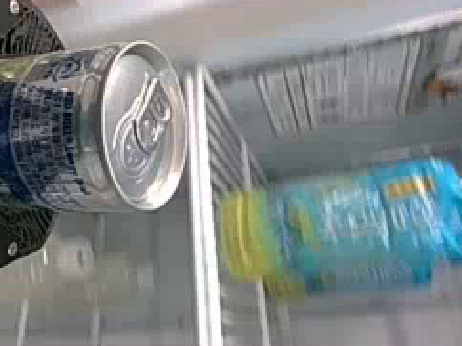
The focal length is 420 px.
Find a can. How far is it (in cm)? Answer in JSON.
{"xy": [48, 130], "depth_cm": 11.6}
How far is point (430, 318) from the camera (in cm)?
49.1
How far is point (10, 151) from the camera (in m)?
0.120
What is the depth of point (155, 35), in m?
0.335
